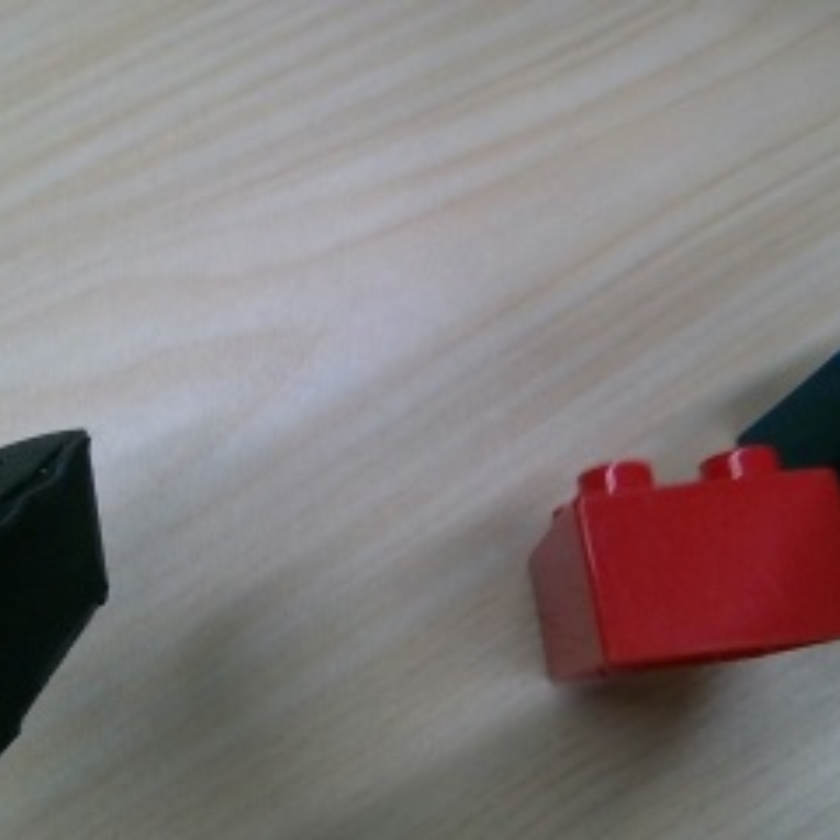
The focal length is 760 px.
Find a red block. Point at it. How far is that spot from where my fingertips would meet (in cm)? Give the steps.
Where the fingertips would meet: at (463, 470), depth: about 11.4 cm
Red block: at (712, 568), depth: about 8.5 cm
Ahead = object depth - fingertip depth = 8.5 - 11.4 = -2.9 cm
Right of the fingertips: about 2.6 cm
Down from the fingertips: about 0.9 cm
Distance = sqrt(ahead^2 + right^2 + down^2) = sqrt((-2.9)^2 + 2.6^2 + 0.9^2) = 4.0 cm
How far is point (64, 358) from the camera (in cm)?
13.0
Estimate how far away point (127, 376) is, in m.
0.128
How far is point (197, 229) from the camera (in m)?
0.139
